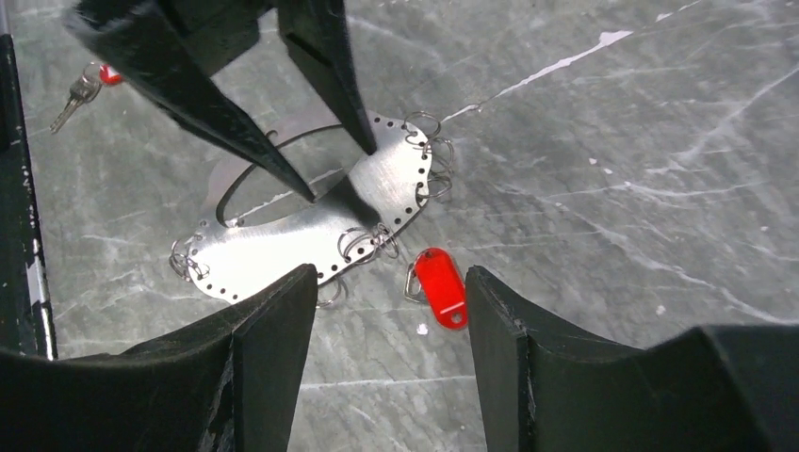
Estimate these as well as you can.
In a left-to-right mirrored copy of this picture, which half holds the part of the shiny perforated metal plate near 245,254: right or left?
right
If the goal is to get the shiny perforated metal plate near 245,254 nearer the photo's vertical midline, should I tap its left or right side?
left
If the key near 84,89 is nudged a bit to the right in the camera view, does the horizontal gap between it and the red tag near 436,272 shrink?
yes
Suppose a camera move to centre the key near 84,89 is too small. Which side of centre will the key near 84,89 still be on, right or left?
left
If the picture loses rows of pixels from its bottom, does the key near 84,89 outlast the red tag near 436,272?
yes
